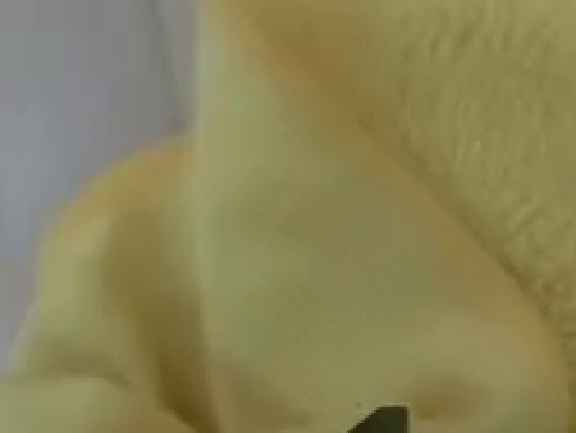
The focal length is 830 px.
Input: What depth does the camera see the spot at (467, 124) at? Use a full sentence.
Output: Looking through the camera, the spot at (467, 124) is about 0.115 m away.
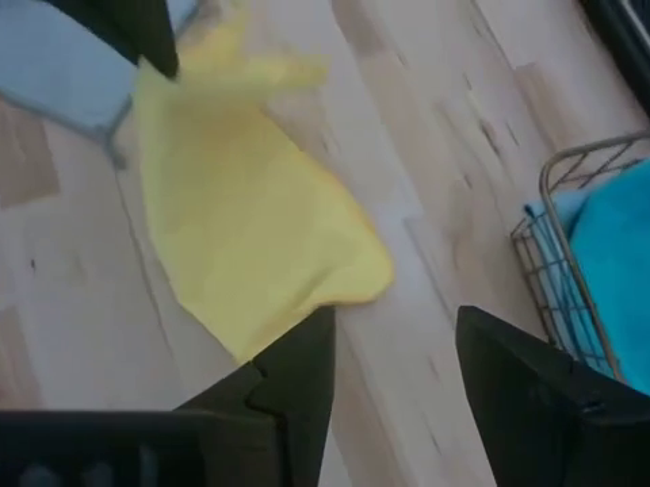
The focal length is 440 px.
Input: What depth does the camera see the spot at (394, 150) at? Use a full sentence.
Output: Looking through the camera, the spot at (394, 150) is about 0.365 m away.
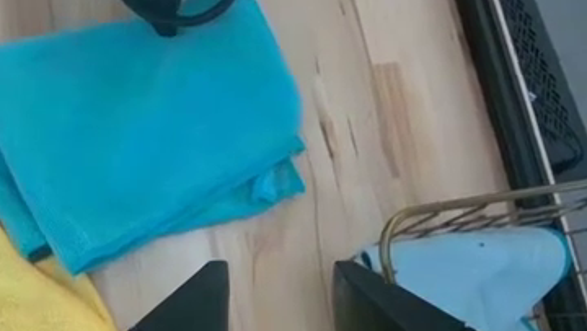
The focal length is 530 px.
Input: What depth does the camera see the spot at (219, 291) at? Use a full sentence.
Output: Looking through the camera, the spot at (219, 291) is about 0.087 m away.
